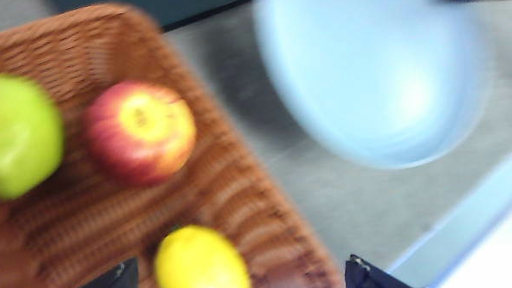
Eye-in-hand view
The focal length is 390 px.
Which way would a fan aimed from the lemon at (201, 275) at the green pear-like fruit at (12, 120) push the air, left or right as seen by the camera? Left
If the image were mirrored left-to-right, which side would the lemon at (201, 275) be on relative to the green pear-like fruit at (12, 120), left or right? Left
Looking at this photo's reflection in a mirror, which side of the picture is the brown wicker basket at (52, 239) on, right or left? Right
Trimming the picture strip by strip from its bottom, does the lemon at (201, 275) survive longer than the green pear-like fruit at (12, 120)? No
